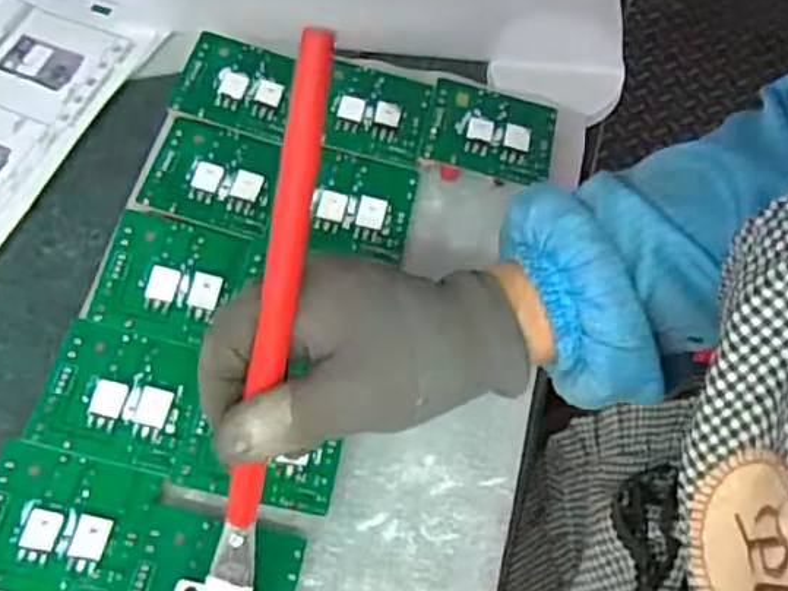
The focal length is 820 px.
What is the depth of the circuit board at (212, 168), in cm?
51.2
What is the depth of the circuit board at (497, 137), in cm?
52.8
